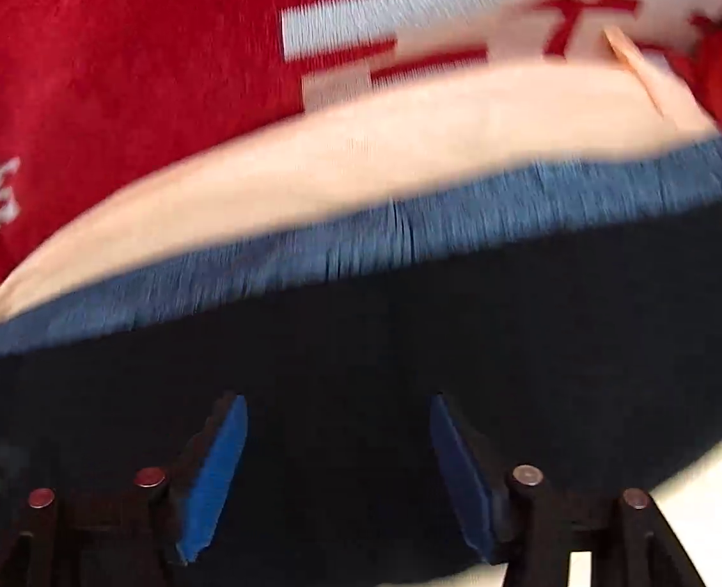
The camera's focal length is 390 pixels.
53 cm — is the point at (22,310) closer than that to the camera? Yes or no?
yes
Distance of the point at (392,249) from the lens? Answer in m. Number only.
0.172
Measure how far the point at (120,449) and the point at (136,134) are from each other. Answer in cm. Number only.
17.2
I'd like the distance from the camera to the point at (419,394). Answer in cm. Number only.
14.9
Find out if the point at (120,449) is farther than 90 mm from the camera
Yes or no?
yes
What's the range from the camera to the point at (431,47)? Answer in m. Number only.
0.178
